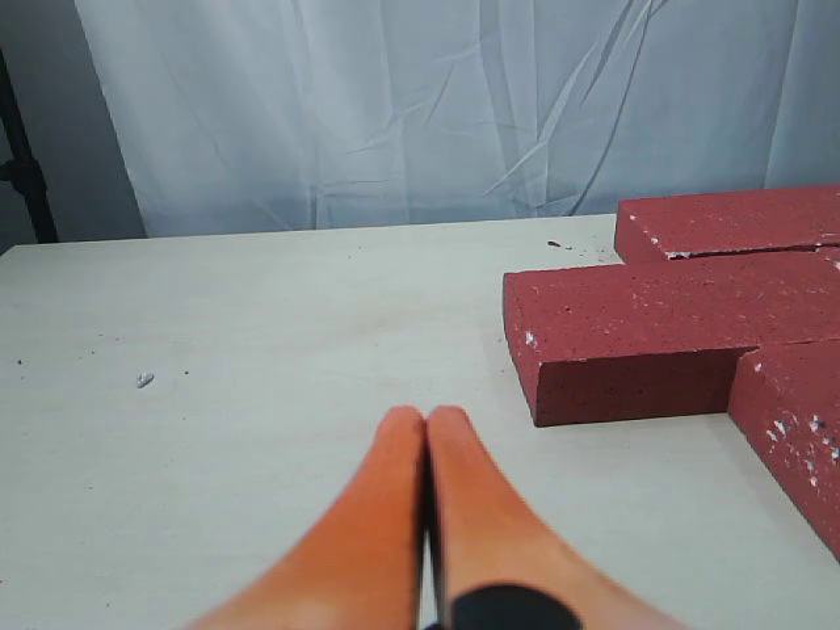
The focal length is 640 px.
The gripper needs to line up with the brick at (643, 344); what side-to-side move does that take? Right: 0.136m
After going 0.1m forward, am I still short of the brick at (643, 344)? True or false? True
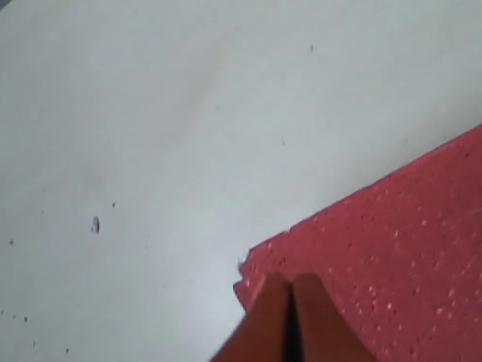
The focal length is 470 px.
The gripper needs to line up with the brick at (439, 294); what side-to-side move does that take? Right: 0.075m
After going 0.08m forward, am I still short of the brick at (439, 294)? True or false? True
